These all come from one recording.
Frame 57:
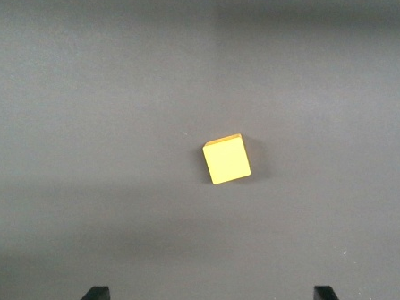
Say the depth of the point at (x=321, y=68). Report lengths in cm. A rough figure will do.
It's about 45 cm away.
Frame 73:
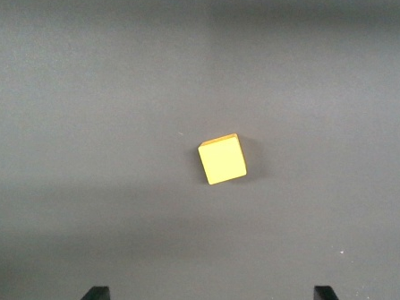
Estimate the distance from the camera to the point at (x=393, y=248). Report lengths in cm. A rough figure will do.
47 cm or so.
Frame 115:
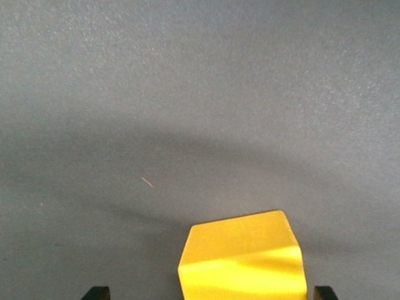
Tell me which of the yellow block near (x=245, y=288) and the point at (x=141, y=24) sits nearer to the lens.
It looks like the yellow block near (x=245, y=288) is nearer.
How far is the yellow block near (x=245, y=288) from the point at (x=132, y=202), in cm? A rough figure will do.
Somewhere around 8 cm.
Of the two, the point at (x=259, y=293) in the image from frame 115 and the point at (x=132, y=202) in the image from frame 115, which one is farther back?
It's the point at (x=132, y=202) in the image from frame 115.
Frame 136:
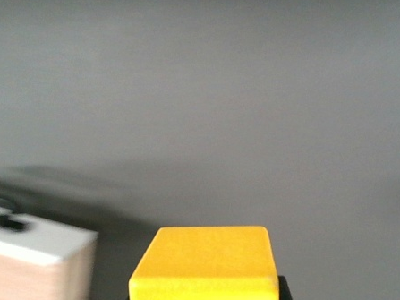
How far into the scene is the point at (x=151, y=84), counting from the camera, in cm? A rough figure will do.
That's 48 cm.
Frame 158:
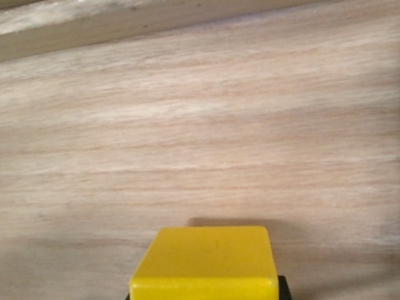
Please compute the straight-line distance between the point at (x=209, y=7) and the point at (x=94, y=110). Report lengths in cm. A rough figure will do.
Looks like 8 cm.
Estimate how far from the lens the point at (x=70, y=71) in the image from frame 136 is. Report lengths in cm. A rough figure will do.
About 50 cm.
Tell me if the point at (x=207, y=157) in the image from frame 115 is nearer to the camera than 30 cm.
yes
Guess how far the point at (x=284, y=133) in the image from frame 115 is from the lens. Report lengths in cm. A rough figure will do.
Around 17 cm.
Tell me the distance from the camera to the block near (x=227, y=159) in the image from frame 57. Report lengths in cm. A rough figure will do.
About 43 cm from the camera.
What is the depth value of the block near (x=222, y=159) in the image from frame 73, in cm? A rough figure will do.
I'd estimate 43 cm.
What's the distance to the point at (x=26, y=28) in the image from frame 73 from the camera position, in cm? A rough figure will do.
Maybe 48 cm.
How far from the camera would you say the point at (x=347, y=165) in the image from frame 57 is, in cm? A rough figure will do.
Roughly 46 cm from the viewpoint.
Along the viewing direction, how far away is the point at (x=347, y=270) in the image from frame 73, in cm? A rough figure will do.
About 48 cm from the camera.
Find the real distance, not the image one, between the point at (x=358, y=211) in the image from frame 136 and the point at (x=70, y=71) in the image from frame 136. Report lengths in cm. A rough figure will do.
44 cm
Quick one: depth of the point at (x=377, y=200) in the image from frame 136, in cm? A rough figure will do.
I'd say 45 cm.
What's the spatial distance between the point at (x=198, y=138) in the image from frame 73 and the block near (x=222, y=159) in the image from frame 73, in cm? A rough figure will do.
The distance is about 6 cm.
